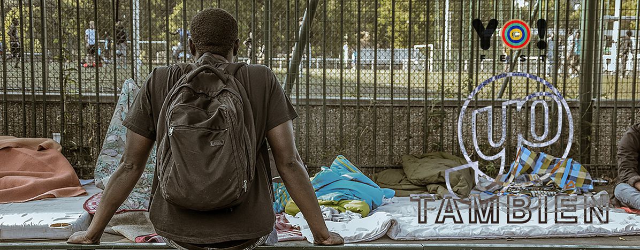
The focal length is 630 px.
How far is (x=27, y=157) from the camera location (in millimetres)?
5707

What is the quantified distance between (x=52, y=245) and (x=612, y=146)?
572 cm

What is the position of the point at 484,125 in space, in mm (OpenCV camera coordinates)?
(1709, 6, 6551)

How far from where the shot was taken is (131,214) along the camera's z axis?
4.61 metres

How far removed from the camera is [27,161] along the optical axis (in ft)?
18.6

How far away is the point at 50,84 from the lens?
643 cm

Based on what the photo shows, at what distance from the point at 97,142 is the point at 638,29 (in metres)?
5.62

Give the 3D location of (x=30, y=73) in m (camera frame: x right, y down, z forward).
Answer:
(-2.97, -0.53, 6.44)

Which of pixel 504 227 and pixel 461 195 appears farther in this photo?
pixel 461 195

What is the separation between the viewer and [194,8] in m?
6.37

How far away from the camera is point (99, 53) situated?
20.9 ft

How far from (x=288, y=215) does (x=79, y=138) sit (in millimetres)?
2751

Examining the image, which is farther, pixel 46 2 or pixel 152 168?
pixel 46 2

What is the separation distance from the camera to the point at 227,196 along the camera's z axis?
2049mm

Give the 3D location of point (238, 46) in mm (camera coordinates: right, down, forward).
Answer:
(-323, -310, 2490)

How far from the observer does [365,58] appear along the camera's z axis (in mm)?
6430

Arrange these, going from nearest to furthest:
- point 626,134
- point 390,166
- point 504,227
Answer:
point 504,227 → point 626,134 → point 390,166

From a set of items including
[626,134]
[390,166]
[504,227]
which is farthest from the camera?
[390,166]

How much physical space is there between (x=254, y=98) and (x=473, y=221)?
3007 millimetres

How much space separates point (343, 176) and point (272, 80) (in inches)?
127

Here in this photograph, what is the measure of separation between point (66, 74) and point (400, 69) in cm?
342

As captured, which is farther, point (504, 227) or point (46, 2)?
point (46, 2)

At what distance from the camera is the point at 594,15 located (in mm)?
6438
